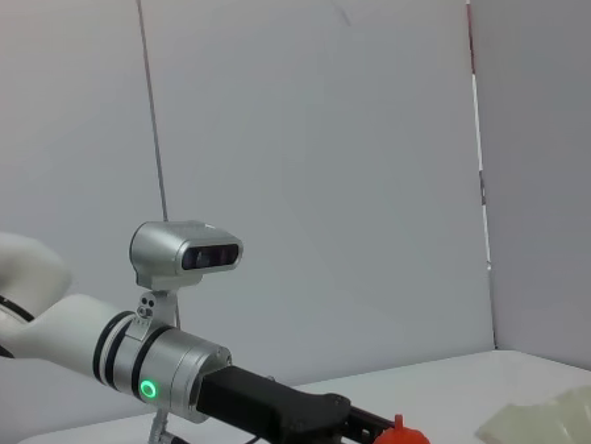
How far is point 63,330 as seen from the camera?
0.598 m

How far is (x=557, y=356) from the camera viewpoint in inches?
36.84

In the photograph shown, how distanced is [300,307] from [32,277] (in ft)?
1.297

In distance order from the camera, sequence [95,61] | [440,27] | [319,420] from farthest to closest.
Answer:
[440,27] → [95,61] → [319,420]

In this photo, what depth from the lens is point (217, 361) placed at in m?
0.576

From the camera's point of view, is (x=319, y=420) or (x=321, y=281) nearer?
(x=319, y=420)

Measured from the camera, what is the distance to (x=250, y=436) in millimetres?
757

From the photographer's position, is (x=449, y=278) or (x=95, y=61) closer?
(x=95, y=61)

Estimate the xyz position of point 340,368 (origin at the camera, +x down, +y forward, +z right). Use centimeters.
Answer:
(17.9, 97.0, 5.5)

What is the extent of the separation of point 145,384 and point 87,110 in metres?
0.391

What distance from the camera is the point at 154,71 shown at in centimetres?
88.1

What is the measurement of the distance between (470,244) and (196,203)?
359 mm

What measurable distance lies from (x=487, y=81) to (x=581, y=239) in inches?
9.30

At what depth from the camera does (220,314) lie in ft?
3.012

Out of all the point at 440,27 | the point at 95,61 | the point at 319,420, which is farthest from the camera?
the point at 440,27

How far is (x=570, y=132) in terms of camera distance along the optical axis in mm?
879

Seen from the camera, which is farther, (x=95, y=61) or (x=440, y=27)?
(x=440, y=27)

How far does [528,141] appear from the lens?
0.942m

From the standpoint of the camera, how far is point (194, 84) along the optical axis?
89.6cm

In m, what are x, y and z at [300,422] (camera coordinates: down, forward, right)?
(0.132, 0.520, 0.004)

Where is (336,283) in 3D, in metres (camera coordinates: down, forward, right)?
(0.075, 0.965, 0.050)

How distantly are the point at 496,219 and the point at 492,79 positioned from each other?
17.1cm

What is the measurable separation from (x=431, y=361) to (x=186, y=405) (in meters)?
0.513
